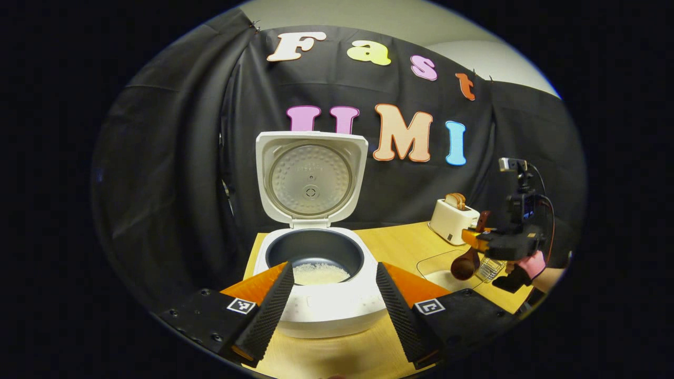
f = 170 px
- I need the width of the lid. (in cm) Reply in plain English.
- The real-world width of the lid is close to 22.3 centimetres.
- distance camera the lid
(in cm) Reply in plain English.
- The distance between the lens and the lid is 32.7 centimetres.
